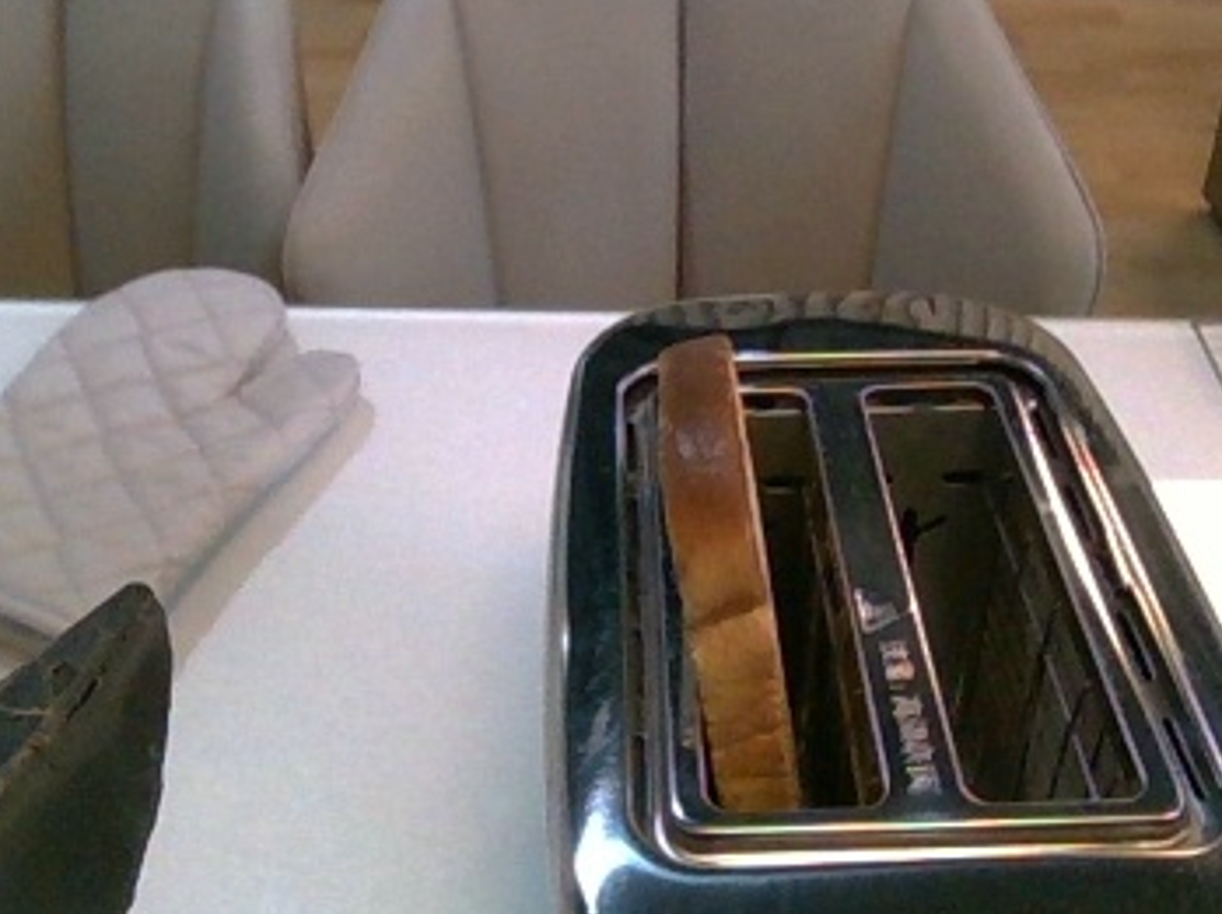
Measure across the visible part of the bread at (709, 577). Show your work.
Actual size ≈ 1.9 cm
Edge pixels: (678, 583), (765, 569)
Apparent size = √((765 − 678)² + (583 − 569)²) = 88 px
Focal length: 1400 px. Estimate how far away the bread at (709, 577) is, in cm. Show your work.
Depth = focal length × actual size ÷ apparent size = 1400 × 1.9 ÷ 88 = 30.2 cm
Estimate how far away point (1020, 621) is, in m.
0.37
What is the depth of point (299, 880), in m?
0.48
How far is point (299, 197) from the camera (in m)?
0.84
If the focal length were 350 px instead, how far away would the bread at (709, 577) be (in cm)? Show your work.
Depth = focal length × actual size ÷ apparent size = 350 × 1.9 ÷ 88 = 7.6 cm
